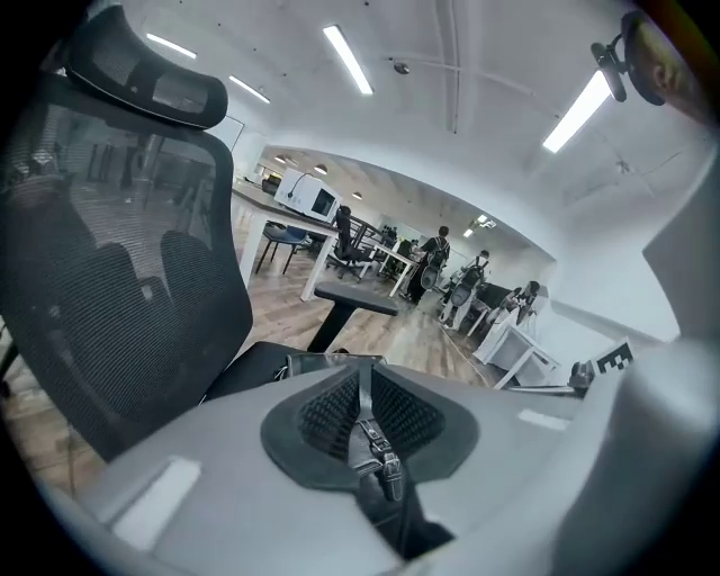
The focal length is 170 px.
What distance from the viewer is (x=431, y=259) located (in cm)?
323.1

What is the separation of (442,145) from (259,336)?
12.373 feet

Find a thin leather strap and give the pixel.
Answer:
[379,456]

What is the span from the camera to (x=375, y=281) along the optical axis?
10.956 ft

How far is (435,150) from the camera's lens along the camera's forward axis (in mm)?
2411

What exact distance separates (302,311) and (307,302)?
18.8 cm

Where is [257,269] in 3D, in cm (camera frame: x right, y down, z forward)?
(-103.3, -15.8, 152.9)

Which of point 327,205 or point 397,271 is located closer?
point 327,205

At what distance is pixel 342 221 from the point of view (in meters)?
2.29

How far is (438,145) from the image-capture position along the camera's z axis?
2378 millimetres

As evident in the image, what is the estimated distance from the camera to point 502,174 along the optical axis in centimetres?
205.0

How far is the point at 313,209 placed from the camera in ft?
3.41

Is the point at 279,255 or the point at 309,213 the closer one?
the point at 309,213

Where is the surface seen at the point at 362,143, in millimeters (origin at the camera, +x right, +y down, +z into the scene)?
(32, -2927, 2899)

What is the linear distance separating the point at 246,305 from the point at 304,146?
4.80 meters

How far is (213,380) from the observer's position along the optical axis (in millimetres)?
306

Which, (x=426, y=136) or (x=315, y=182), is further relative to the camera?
(x=426, y=136)

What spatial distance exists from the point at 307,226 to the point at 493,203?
9.622ft
